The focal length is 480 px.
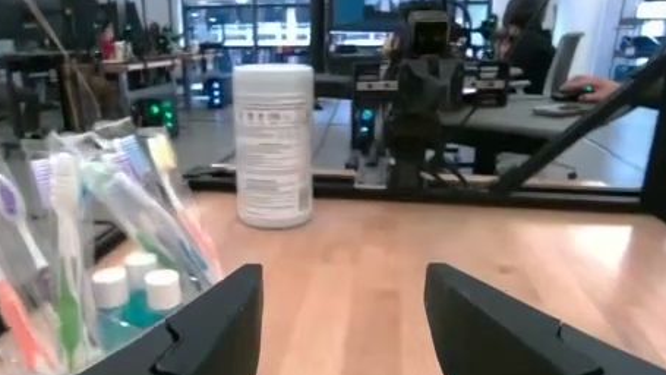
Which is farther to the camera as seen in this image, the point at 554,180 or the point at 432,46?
the point at 554,180

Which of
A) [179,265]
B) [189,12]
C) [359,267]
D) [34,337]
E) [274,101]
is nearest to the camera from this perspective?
[34,337]

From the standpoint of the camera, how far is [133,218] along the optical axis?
32.7 cm

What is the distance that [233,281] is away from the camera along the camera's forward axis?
0.302ft

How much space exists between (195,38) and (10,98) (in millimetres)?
2180

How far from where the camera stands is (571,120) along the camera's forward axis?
107.2cm

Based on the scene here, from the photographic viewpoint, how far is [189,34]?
5.601 metres

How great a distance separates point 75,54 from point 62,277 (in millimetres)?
4881

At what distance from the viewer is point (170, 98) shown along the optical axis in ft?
16.663

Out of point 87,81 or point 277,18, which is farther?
point 277,18

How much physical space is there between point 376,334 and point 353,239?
0.666 ft

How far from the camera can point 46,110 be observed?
451.0 centimetres

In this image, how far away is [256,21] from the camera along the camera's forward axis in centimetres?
556.4

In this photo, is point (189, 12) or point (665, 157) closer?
point (665, 157)

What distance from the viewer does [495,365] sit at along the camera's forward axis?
0.077 meters

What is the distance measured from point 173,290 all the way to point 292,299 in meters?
0.170

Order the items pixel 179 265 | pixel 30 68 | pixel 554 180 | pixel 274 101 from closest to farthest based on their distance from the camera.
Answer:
pixel 179 265 → pixel 274 101 → pixel 554 180 → pixel 30 68

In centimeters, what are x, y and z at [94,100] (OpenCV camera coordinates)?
(-236.1, -86.2, 452.3)

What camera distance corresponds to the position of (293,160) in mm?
613

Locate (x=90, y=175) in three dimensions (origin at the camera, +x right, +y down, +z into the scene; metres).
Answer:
(-0.154, -0.008, 0.290)

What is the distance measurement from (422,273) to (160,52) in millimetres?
5448

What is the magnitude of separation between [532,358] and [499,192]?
71.0cm

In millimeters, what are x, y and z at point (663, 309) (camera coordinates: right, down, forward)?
(309, 115, 462)
